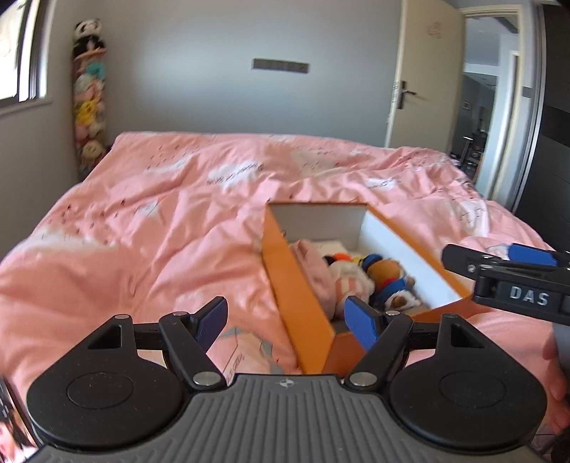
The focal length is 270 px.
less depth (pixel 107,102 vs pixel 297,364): Pixel 297,364
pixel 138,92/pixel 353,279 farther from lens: Pixel 138,92
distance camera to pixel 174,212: 0.6 m
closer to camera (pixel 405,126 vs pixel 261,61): Pixel 261,61
